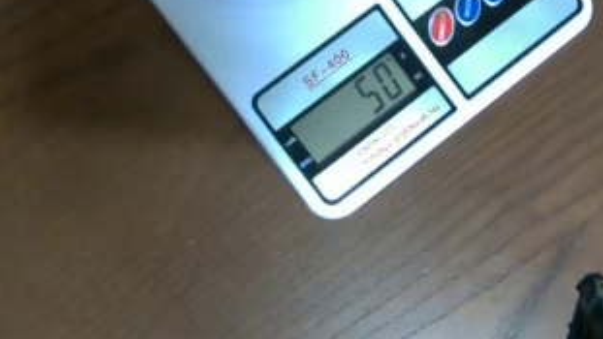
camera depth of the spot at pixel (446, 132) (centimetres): 26
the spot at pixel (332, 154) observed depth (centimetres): 26
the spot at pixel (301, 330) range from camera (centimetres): 27
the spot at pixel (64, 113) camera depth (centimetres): 27
